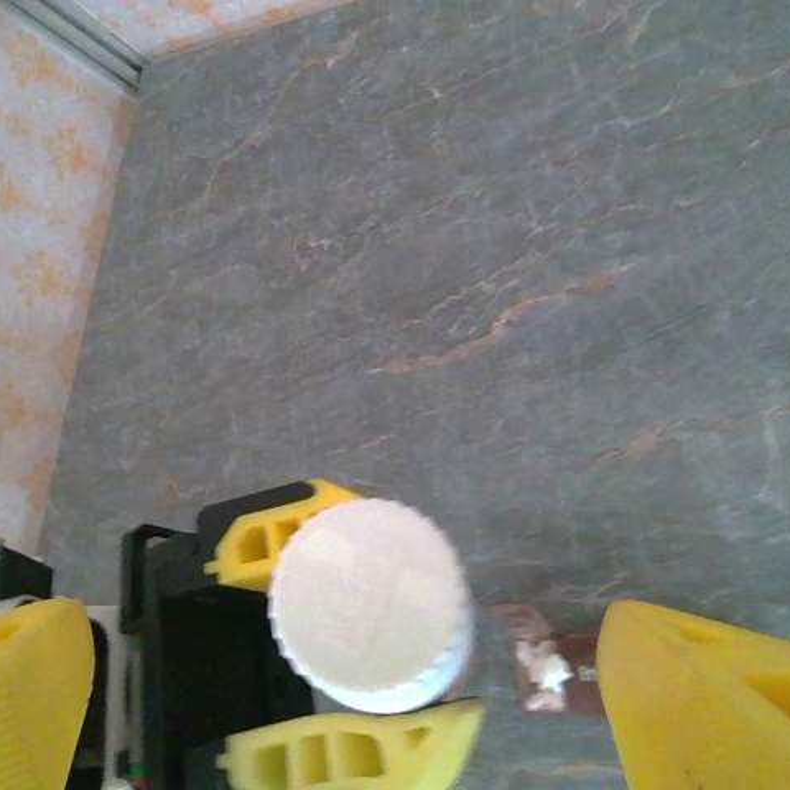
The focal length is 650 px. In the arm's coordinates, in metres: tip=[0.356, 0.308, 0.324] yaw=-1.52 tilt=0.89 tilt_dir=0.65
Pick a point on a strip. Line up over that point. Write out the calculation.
Strip: pixel (535, 664)
Going straight down, the gripper lands at: (466, 611)
Gap right in the picture ≈ -0.072 m (measured parallel to the ground, though from here the point appears right of the landing spot)
Gap up in the picture ≈ -0.047 m
Picture right, in the arm's axes = (cos(yaw), sin(yaw)) = (cos(-1.52), sin(-1.52)) = (0.051, -0.999)
Picture up, in the arm's axes = (-sin(yaw), cos(yaw)) = (0.999, 0.051)
Move = gap right · picture right + gap up · picture up = -0.072 · (0.051, -0.999) + (-0.047) · (0.999, 0.051) = (-0.051, 0.070) m
Goal = tip + move = (0.356, 0.308) + (-0.051, 0.070) = (0.305, 0.378) m
Length of the move = √((-0.051)² + 0.070²) = 0.087 m
Lined up before moving (within 0.02 m)? 0.087 ≥ 0.02, so no
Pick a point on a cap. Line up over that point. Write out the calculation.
Cap: pixel (371, 606)
Going straight down, the gripper lands at: (466, 611)
Gap right in the picture ≈ -0.018 m
Gap up in the picture ≈ 0.001 m
Picture right, in the arm's axes = (cos(yaw), sin(yaw)) = (cos(-1.52), sin(-1.52)) = (0.051, -0.999)
Picture up, in the arm's axes = (-sin(yaw), cos(yaw)) = (0.999, 0.051)
Move = gap right · picture right + gap up · picture up = -0.018 · (0.051, -0.999) + 0.001 · (0.999, 0.051) = (0.000, 0.018) m
Goal = tip + move = (0.356, 0.308) + (0.000, 0.018) = (0.356, 0.326) m
Length of the move = √(0.000² + 0.018²) = 0.018 m
Lined up before moving (within 0.02 m)? 0.018 < 0.02, so yes
